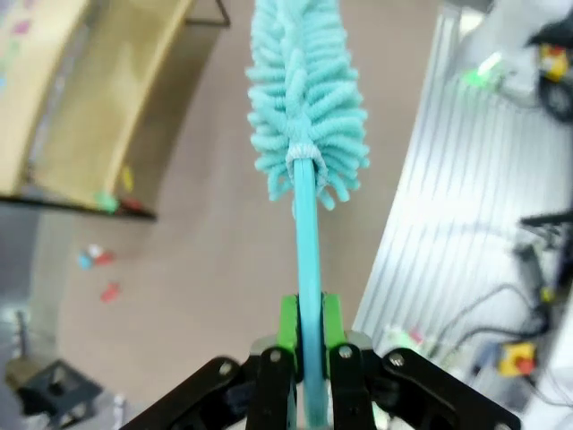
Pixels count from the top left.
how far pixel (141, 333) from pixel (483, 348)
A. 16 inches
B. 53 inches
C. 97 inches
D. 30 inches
D.
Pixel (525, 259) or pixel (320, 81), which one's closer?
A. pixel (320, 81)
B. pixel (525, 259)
A.
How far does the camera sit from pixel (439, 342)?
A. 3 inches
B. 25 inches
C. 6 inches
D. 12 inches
B.
